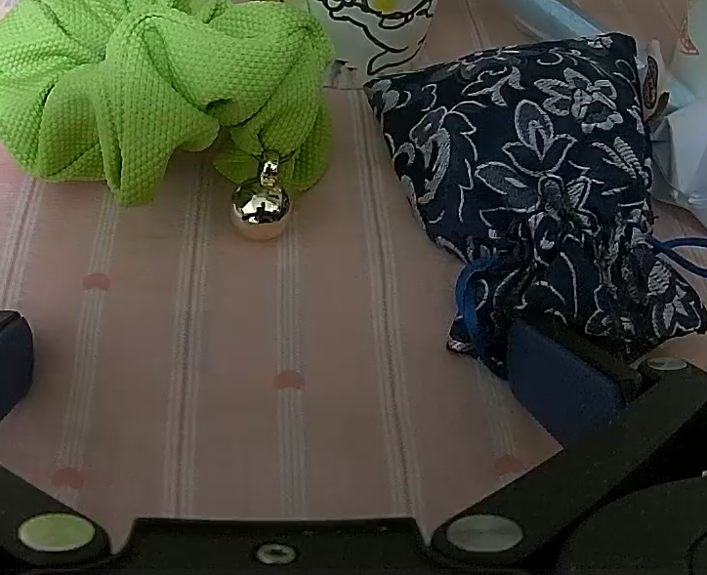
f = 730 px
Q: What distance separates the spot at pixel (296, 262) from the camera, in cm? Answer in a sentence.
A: The distance from the camera to the spot at pixel (296, 262) is 17.1 centimetres.
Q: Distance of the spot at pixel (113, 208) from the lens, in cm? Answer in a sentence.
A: The camera is separated from the spot at pixel (113, 208) by 17.4 centimetres.
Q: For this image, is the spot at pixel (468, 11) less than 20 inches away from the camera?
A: Yes
